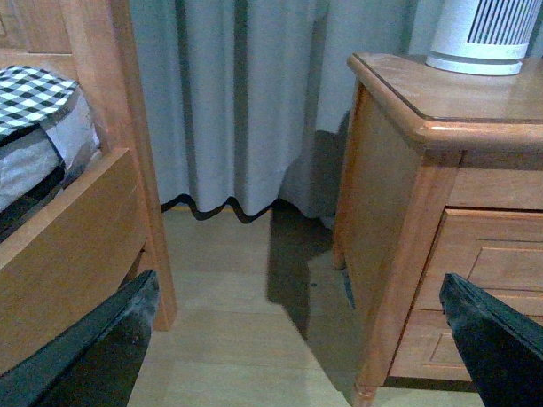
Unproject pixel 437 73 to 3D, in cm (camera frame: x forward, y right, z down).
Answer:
(50.9, 23.7, -18.6)

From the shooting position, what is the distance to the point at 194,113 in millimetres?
856

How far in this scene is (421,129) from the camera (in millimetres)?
316

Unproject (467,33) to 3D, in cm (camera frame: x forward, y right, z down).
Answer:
(50.2, 27.5, -23.9)

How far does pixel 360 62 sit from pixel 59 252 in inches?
19.59

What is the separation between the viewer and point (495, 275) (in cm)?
39.8

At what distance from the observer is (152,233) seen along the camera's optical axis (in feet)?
1.838

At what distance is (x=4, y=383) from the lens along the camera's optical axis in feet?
0.195

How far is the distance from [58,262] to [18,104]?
163mm

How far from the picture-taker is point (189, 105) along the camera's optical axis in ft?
2.897

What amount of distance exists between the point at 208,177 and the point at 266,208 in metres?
0.225

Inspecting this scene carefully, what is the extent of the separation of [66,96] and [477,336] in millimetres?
412

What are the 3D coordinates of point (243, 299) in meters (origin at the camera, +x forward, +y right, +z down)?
(0.762, -0.061, 0.208)

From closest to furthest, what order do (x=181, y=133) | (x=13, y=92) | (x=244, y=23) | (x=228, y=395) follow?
1. (x=13, y=92)
2. (x=228, y=395)
3. (x=244, y=23)
4. (x=181, y=133)

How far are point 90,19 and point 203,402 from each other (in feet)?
1.860

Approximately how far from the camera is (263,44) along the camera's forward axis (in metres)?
0.765

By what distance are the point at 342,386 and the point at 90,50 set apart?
2.049ft

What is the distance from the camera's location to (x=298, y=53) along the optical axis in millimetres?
812

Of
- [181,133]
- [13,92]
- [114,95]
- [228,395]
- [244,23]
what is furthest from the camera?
[181,133]

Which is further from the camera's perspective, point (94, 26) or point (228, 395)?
point (228, 395)

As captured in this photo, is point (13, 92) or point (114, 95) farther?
point (114, 95)

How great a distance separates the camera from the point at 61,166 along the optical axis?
359 millimetres

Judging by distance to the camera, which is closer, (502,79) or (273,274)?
(502,79)
